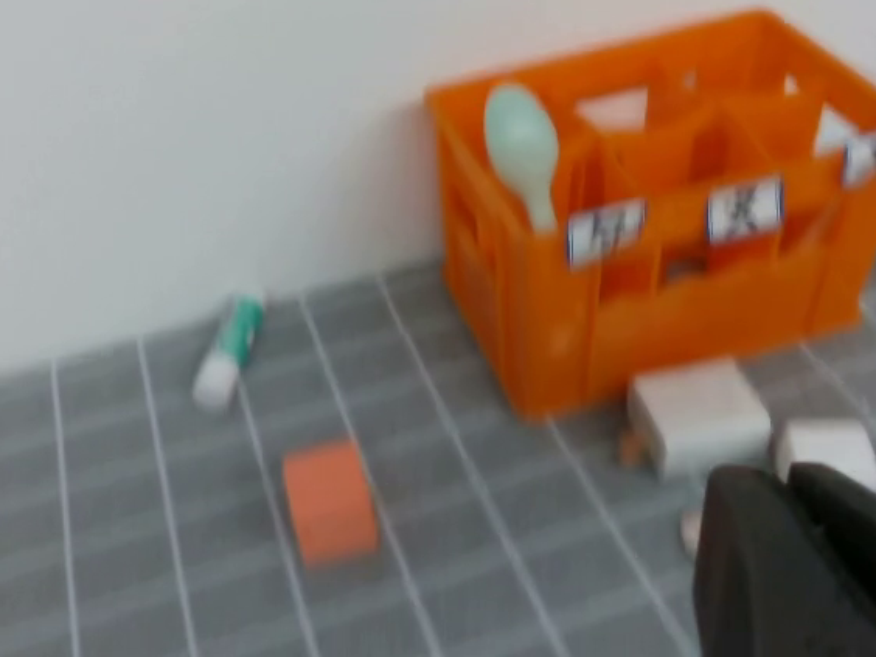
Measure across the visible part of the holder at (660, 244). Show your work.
Real span: about 17.8 cm
Edges: (638, 39), (716, 356)
Apparent span = sqrt((716 - 638)^2 + (356 - 39)^2) = 326 px
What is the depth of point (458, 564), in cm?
43.1
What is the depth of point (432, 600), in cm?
41.9
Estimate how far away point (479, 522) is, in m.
0.447
